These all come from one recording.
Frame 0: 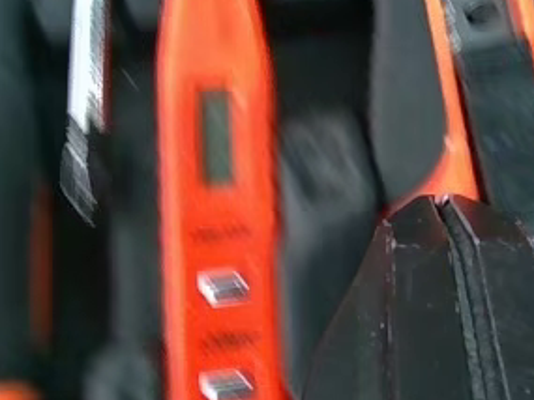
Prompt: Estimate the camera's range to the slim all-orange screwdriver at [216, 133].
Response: 115 millimeters.

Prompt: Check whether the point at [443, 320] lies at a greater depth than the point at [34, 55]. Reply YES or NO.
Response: NO

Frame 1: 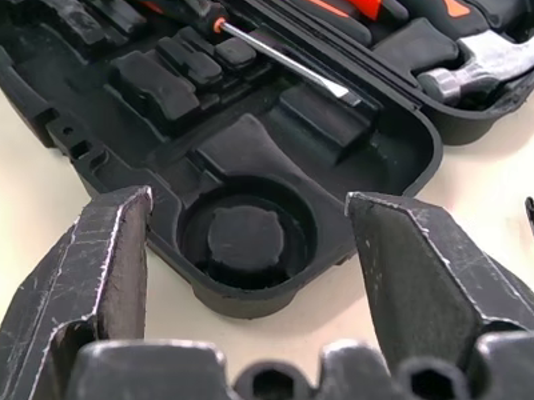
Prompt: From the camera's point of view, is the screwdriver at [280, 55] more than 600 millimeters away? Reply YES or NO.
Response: NO

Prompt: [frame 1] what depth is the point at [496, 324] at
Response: The depth is 67 millimeters.

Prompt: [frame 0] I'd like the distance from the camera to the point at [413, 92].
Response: 108 millimeters from the camera.

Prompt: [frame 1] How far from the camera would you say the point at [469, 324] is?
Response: Looks like 67 millimeters.

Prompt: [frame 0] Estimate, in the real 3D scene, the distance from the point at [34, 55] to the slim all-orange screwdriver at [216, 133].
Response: 37 millimeters

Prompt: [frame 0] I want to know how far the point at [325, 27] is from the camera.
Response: Close to 126 millimeters.

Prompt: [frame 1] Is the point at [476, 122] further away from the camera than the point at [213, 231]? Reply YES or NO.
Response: YES

